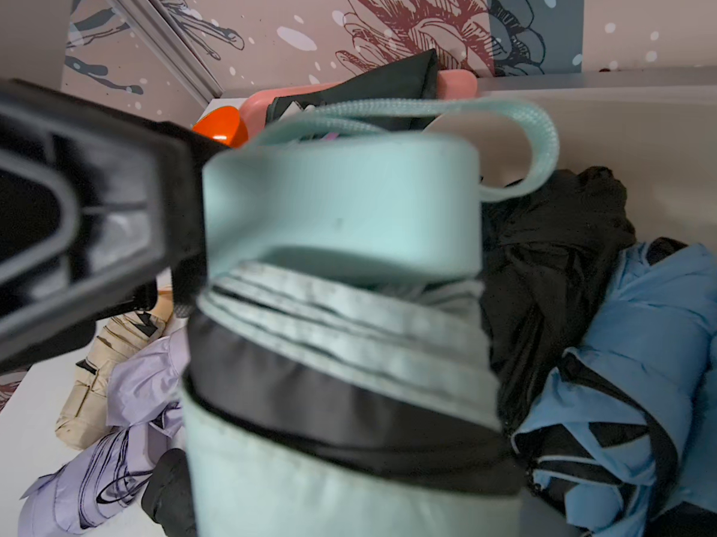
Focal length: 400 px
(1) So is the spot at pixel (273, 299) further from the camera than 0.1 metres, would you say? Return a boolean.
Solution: False
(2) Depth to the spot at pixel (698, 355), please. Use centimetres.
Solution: 19.3 centimetres.
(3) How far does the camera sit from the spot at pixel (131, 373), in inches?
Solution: 14.3 inches.
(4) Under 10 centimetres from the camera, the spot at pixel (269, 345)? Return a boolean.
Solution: True
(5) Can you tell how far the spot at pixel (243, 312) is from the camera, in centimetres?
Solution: 6.2 centimetres.
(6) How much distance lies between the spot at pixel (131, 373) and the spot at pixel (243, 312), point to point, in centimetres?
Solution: 36.6 centimetres.
